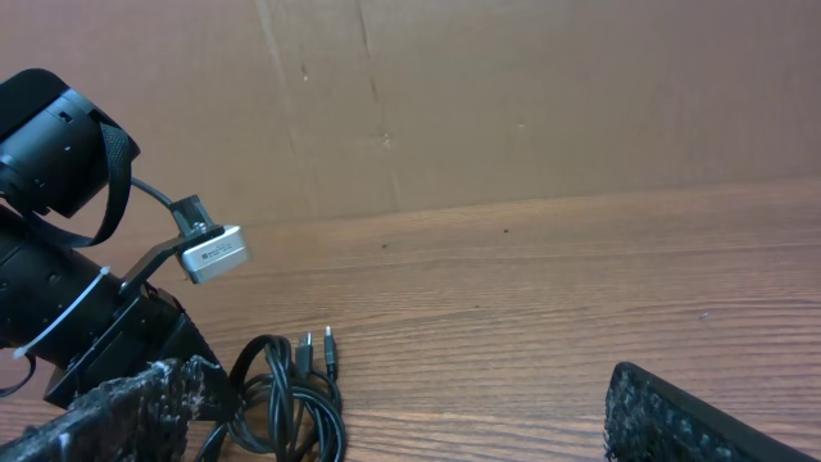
[request] How far ahead of your fingertips is the small plug @ (329, 333), counting only the way the gripper faces in mm? Answer in a sentence.
[reply] I'd say 240 millimeters.
[request] Sideways, where's the small plug @ (329, 333) compared to the fingertips in mm? Tell me briefly.
[reply] Maybe 74 millimeters left.
